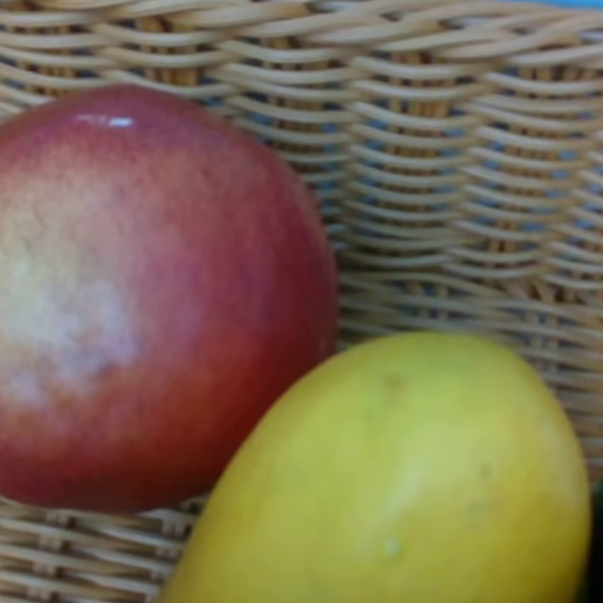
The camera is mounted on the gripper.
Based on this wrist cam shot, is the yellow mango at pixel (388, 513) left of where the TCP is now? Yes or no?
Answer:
No
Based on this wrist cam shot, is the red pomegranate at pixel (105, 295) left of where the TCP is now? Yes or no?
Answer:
Yes
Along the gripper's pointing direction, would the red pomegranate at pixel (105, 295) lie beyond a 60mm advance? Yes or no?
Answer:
No
